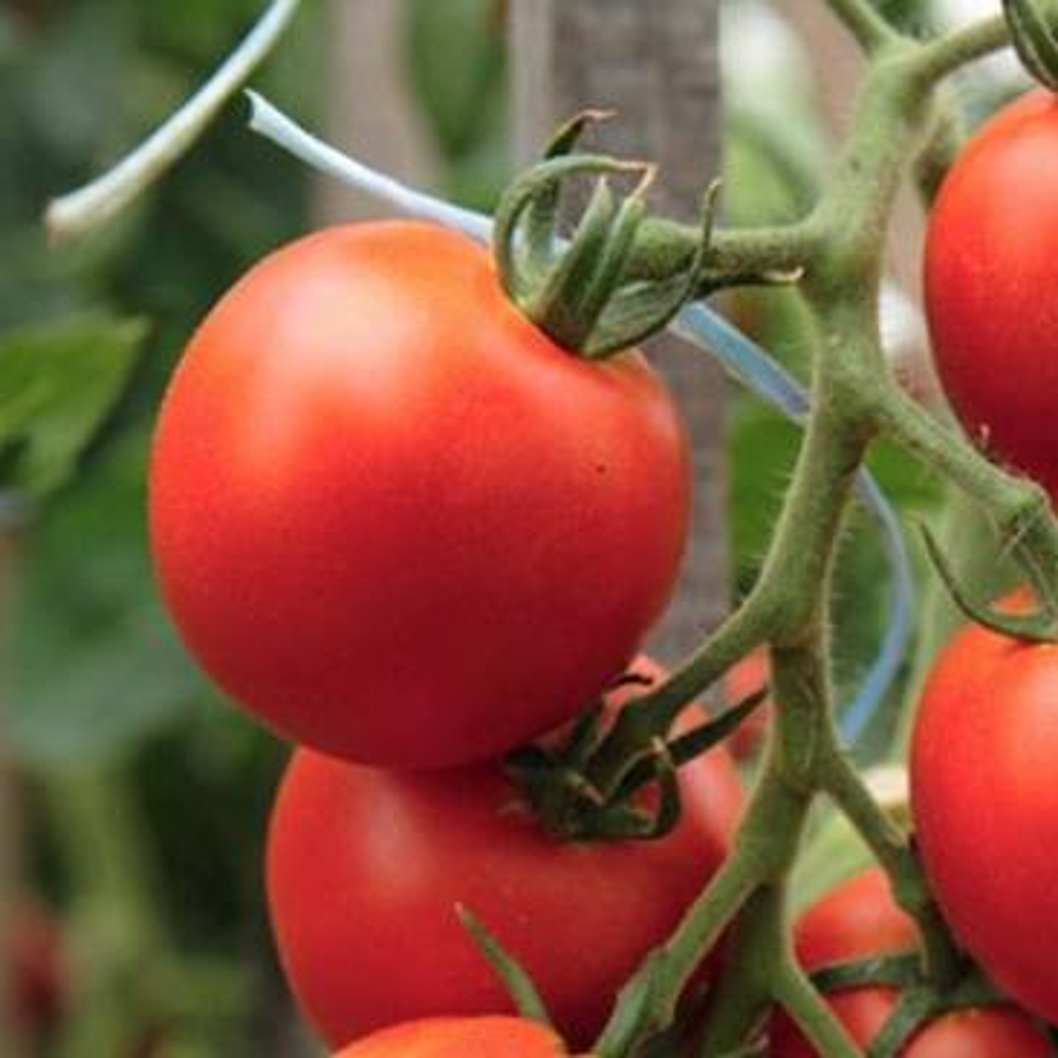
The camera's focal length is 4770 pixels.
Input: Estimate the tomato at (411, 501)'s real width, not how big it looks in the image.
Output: Just about 6.0 cm.
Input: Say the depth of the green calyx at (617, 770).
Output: Approximately 56.2 cm.
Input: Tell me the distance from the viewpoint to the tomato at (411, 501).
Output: 53.2 cm or so.
